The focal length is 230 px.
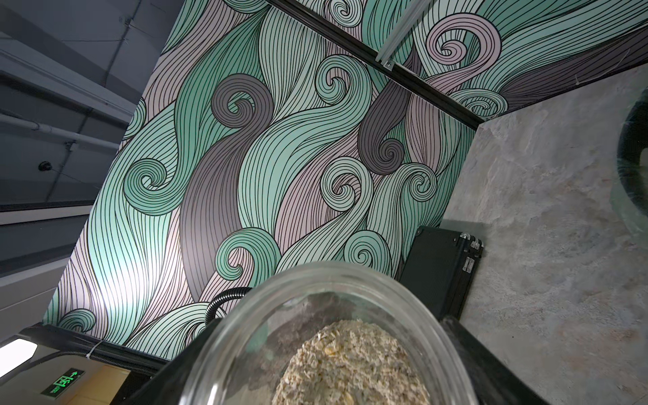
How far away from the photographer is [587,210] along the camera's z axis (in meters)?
0.39

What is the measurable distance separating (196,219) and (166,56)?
427mm

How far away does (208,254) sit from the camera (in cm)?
66.8

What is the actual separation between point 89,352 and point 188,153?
22.50 inches

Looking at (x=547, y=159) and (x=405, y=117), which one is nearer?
(x=547, y=159)

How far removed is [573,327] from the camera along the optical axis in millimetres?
345

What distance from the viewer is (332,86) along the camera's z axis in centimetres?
70.6

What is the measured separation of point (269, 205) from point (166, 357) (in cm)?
51.0

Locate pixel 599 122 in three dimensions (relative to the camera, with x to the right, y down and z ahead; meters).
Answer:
(0.507, -0.136, 0.426)

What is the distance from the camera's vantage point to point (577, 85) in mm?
508

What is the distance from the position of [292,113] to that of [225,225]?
372 millimetres

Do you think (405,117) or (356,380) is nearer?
(356,380)

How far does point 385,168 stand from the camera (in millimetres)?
747

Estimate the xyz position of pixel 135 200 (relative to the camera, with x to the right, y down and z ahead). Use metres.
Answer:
(-0.541, 0.001, 0.630)

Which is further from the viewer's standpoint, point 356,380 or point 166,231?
point 166,231

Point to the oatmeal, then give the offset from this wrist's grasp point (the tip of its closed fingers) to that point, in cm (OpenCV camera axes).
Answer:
(350, 365), offset (0.6, -0.2, -2.3)

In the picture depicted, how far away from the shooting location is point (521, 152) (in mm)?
553

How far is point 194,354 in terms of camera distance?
69mm
